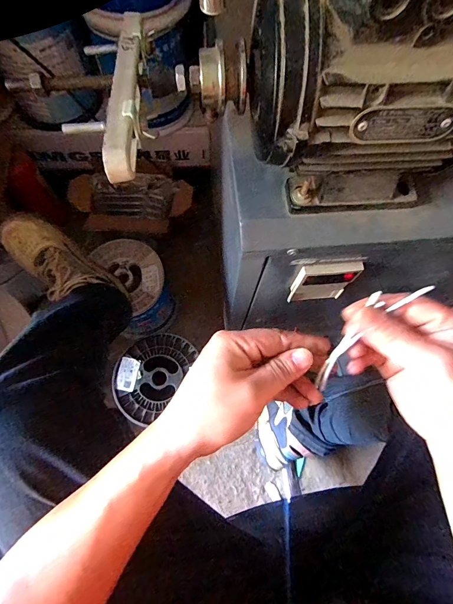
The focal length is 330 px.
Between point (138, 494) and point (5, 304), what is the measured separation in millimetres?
675

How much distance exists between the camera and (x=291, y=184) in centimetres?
31.8

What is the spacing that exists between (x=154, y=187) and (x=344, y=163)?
2.319 ft

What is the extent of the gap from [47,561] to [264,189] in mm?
344

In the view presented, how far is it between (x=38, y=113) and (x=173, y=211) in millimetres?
366

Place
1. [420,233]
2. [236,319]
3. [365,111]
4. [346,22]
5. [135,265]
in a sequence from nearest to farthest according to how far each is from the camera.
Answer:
[346,22], [365,111], [420,233], [236,319], [135,265]

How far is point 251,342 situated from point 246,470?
0.753 metres

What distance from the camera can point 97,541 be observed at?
0.218 metres

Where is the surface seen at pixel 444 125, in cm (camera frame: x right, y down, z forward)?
(15.7, -12.7, 23.7)

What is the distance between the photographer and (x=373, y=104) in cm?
22.0

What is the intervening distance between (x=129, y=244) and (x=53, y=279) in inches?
9.20

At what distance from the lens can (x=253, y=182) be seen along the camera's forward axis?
0.332 m

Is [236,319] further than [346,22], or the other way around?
[236,319]

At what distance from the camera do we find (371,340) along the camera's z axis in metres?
0.239

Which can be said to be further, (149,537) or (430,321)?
(149,537)

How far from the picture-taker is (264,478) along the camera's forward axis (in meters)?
0.864

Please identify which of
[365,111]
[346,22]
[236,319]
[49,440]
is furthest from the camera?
[236,319]

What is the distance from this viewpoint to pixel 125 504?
0.721 feet

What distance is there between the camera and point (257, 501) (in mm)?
847

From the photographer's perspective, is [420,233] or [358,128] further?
[420,233]

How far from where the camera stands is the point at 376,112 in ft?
0.738

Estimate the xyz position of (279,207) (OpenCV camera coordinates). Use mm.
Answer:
(52, -92, 321)

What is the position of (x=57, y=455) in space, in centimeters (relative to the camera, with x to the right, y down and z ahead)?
(-13.5, 12.3, 26.3)
